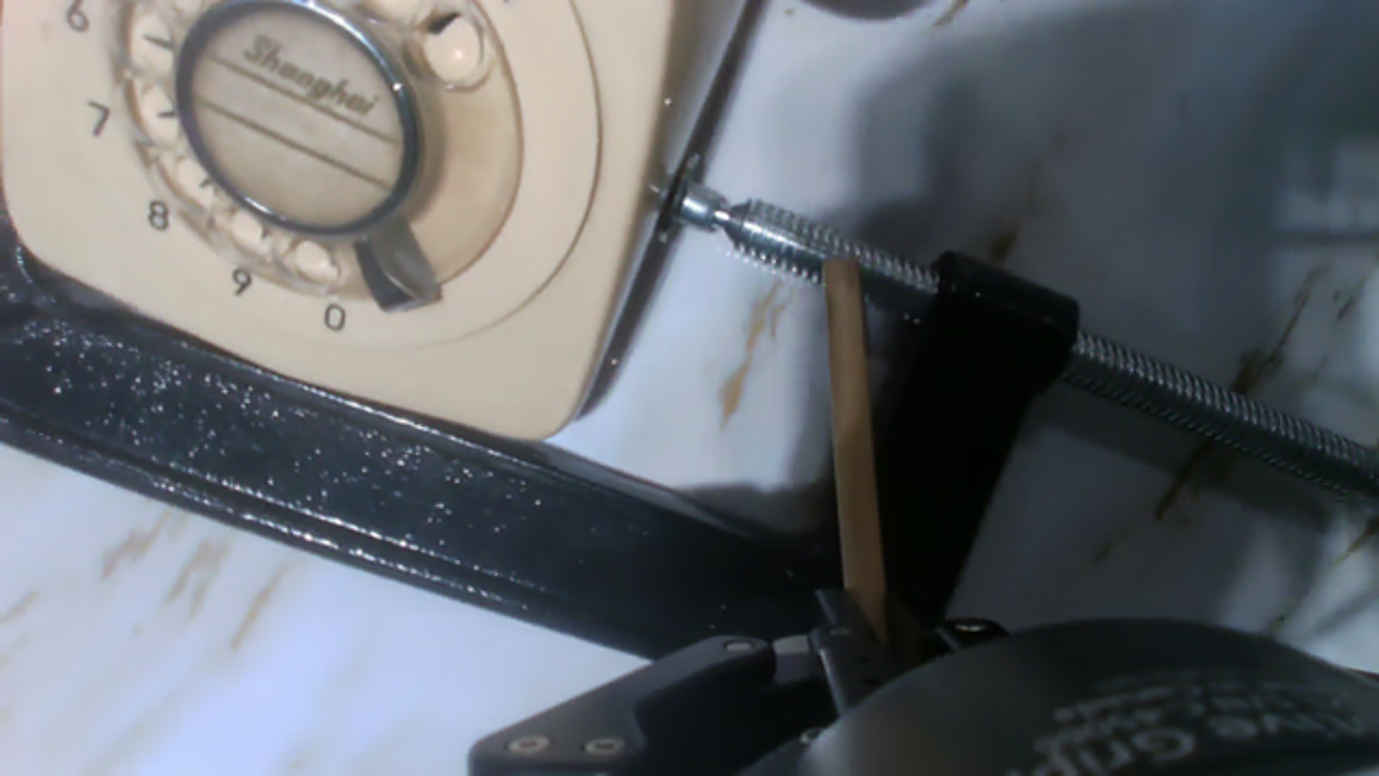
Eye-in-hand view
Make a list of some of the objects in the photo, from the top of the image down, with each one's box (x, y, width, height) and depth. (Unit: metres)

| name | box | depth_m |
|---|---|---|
| beige rotary telephone | [0, 0, 746, 438] | 0.198 |
| black metal clamp | [877, 252, 202, 373] | 0.258 |

